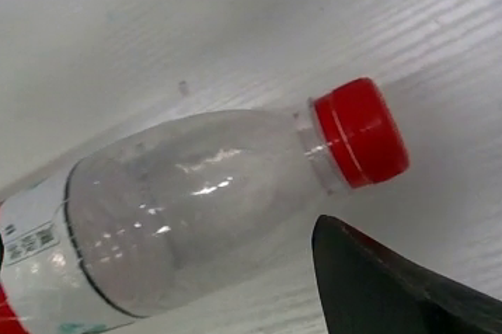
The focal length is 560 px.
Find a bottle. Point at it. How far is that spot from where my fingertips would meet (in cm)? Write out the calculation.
Where the fingertips would meet: pixel (155, 234), depth ≈ 14.9 cm
Bottle: pixel (180, 211), depth ≈ 18.2 cm
Forward = object depth − fingertip depth = 18.2 − 14.9 = 3.3 cm
Right of the fingertips ≈ 0.7 cm
Down from the fingertips ≈ -0.3 cm
Straight-line distance = √(forward² + right² + down²) = √(3.3² + 0.7² + (-0.3)²) = 3.4 cm
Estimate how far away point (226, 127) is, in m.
0.186
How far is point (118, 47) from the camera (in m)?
0.238
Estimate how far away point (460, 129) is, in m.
0.188
